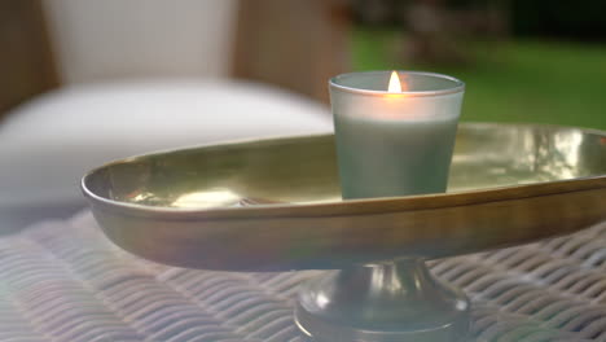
(1) Determine the physical width of the lit candle.
Solution: Approx. 3.0 inches.
(2) what depth is the lit candle at
Solution: Approx. 22.4 inches.
